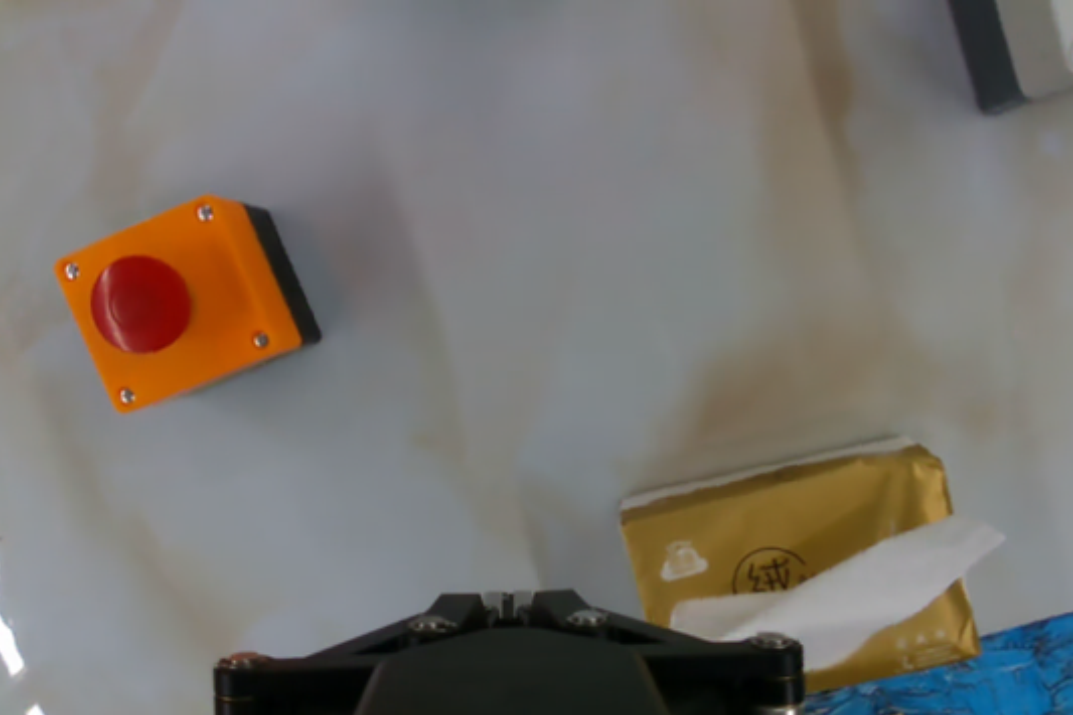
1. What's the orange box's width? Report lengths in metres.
0.095 metres.
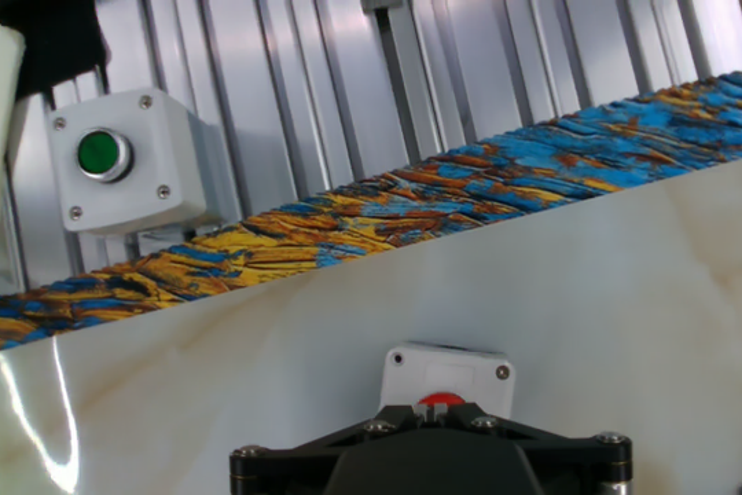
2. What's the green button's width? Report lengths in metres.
0.024 metres.
